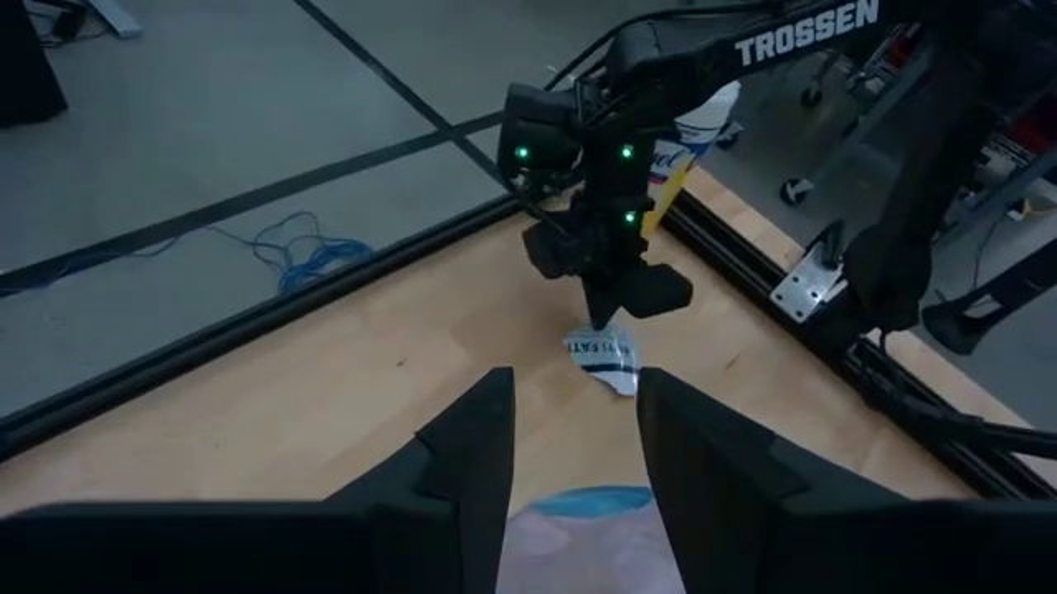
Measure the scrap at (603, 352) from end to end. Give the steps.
Actual size ≈ 7.4 cm
Edge pixels: (594, 329), (620, 395)
Size in pixels = √((620 − 594)² + (395 − 329)²) = 71 px
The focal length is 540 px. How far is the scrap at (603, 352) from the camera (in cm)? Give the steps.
Distance from the camera = focal length × actual size / size in pixels = 540 × 7.4 / 71 = 56.3 cm
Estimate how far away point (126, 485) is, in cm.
36.3
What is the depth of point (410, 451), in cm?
7.0
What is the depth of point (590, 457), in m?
0.480
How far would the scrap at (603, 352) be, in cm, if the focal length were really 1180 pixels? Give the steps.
Distance from the camera = focal length × actual size / size in pixels = 1180 × 7.4 / 71 = 123.0 cm
